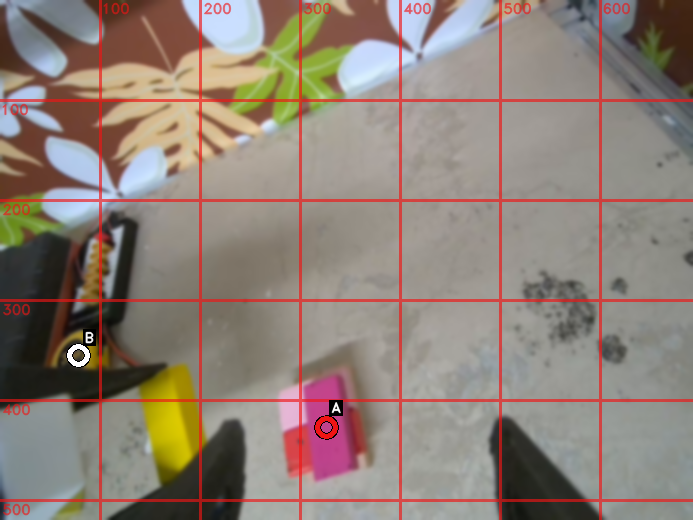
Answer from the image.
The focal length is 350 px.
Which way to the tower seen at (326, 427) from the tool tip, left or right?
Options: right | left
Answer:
left
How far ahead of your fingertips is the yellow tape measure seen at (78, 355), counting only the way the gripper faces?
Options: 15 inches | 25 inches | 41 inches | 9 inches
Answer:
9 inches
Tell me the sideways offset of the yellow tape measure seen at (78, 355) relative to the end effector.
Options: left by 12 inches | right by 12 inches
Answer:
left by 12 inches
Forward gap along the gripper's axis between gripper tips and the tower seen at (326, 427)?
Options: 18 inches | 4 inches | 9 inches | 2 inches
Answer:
4 inches
